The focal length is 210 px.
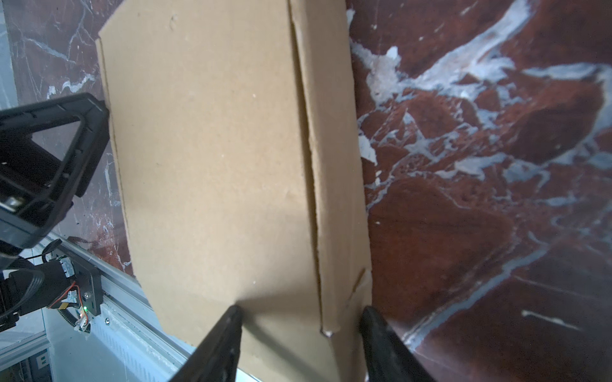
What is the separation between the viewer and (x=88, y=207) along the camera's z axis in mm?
318

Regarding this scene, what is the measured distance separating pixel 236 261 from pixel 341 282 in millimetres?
48

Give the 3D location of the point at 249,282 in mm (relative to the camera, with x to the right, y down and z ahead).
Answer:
(-22, 37, 96)

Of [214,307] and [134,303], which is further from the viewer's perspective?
[134,303]

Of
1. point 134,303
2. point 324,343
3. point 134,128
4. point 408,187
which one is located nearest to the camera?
point 324,343

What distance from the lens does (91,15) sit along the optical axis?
247 millimetres

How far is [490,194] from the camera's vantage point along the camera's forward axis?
9.1 centimetres

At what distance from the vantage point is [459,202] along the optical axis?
97 mm

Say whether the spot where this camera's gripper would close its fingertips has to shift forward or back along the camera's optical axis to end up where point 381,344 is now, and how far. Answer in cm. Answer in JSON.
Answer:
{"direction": "back", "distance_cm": 2.3}

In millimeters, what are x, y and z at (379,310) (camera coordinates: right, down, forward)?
(45, 62, 120)

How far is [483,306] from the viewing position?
9.7 cm

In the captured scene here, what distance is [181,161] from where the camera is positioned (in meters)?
0.110

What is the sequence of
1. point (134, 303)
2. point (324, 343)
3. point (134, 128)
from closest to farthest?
point (324, 343) → point (134, 128) → point (134, 303)

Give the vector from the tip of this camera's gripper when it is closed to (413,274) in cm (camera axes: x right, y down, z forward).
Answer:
(5.8, -1.2, 1.4)

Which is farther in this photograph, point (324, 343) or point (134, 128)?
point (134, 128)

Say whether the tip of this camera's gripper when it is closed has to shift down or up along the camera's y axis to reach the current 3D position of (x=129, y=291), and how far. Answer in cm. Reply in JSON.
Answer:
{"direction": "down", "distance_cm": 7.1}

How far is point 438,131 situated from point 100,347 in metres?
0.530

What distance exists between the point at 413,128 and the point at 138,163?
15.8 cm

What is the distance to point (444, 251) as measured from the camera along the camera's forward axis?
0.102 m

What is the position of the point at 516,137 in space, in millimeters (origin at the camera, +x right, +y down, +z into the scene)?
(87, -20, 85)

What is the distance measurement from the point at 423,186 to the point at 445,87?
4.2cm

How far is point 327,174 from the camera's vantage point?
0.075m

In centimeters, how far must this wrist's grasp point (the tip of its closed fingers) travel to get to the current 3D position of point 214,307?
4.9

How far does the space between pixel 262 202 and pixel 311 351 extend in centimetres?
5.7

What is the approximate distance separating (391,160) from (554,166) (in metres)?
0.057

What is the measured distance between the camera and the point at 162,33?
0.345 feet
